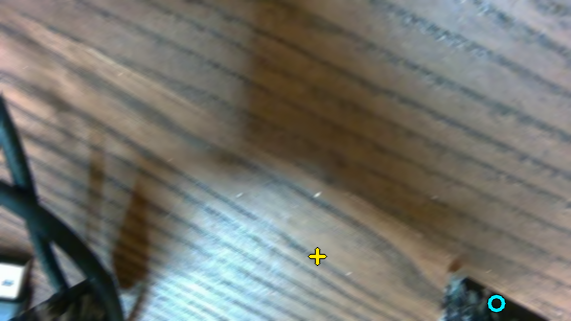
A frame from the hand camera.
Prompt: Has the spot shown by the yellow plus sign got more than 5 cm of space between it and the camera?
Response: Yes.

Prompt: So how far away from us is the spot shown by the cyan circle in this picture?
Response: The camera is 7.5 cm from the spot shown by the cyan circle.

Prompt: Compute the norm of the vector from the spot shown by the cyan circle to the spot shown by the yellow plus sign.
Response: Around 4.3 cm.

